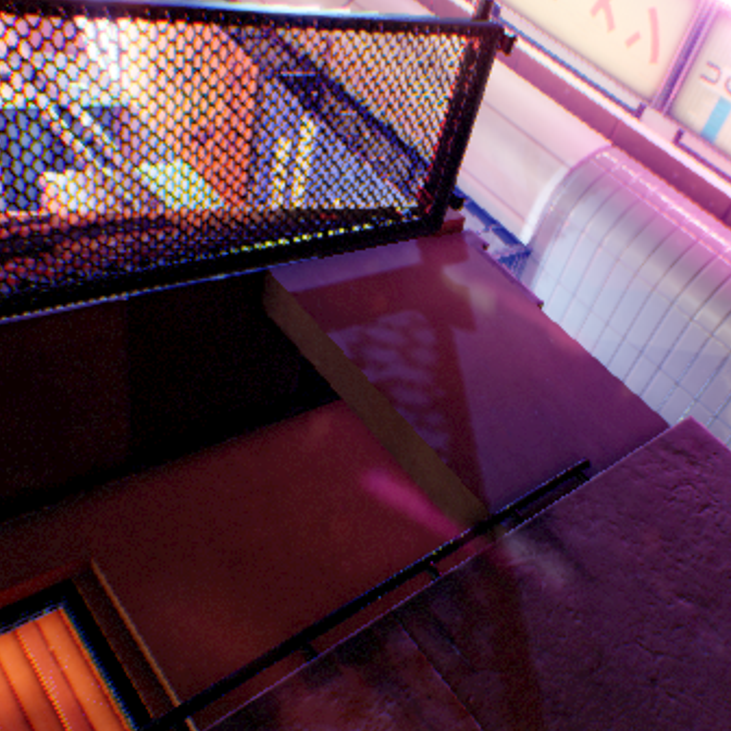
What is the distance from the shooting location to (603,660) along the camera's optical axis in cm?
227

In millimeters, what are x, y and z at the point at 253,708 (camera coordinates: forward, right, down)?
(2004, -301, 971)

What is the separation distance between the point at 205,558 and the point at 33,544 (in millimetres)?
786

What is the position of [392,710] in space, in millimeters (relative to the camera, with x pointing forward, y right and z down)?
(2046, 89, 1034)

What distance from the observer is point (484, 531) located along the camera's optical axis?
267cm

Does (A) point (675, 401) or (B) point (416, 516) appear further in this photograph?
(A) point (675, 401)

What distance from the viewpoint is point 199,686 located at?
10.9ft

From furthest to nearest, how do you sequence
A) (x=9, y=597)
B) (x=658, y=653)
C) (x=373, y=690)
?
(x=9, y=597), (x=658, y=653), (x=373, y=690)

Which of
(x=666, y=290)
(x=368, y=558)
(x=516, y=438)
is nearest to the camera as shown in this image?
(x=516, y=438)

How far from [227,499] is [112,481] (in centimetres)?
59

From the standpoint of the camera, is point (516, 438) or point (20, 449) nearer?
point (516, 438)

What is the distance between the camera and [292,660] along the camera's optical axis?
11.4ft

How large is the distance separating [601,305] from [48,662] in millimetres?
6427

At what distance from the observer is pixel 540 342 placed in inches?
148

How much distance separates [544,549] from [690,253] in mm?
5697

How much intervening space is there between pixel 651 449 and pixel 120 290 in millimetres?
2468

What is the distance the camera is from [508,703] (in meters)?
2.11

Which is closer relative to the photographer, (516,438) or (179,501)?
(516,438)

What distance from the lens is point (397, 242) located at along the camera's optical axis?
4170 mm

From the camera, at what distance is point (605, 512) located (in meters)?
2.77

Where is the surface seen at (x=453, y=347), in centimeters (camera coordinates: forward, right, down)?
(357, 47, -9)

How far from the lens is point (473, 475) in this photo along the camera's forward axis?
116 inches

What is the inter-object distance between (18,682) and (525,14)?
969 centimetres
